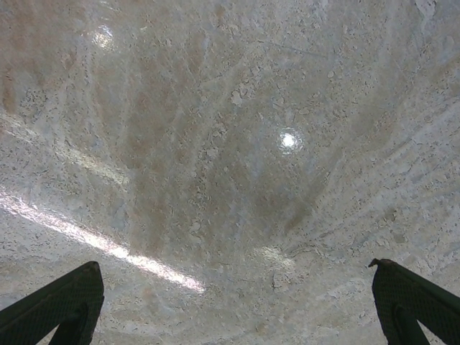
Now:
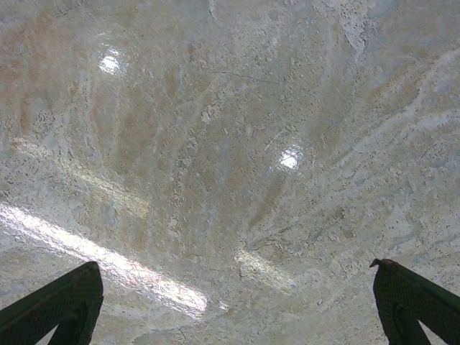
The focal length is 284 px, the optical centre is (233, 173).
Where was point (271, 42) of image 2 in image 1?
[320, 4]
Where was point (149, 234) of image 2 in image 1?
[167, 240]
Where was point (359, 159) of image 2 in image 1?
[418, 151]
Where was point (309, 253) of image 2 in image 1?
[353, 260]
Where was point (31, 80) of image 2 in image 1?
[15, 48]
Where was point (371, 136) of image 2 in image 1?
[434, 123]
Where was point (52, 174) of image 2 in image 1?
[46, 168]
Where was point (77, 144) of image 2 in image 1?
[76, 130]
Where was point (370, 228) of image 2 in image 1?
[424, 232]
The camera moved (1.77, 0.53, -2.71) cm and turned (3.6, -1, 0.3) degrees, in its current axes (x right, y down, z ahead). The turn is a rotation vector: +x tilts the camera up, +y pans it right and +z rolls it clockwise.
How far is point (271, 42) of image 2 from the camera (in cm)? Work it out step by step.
Same point in image 1: (320, 4)
Lens distortion: small
Without the rotation = (320, 4) rotated by (-3.6, 1, -0.3) degrees = (322, 26)
Disparity in x = 322 - 271 = 51 px
Pixels from centre = 322 - 233 = 89 px
Depth = (focal length × move right - pixels from centre × move ahead) / disparity = (284 × 1.77 - 89 × (-2.71)) / 51 = (502.68 - (-241.19)) / 51 = 743.87 / 51 = 14.6 cm
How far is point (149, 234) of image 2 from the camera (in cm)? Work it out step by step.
Same point in image 1: (167, 240)
Lens distortion: small
Without the rotation = (167, 240) rotated by (-3.6, 1, -0.3) degrees = (172, 259)
Disparity in y = 259 - 234 = 25 px
Pixels from centre = 259 - 173 = 86 px
Depth = (focal length × move down - pixels from centre × move ahead) / disparity = (284 × 0.53 - 86 × (-2.71)) / 25 = (150.52 - (-233.06)) / 25 = 383.58 / 25 = 15.3 cm
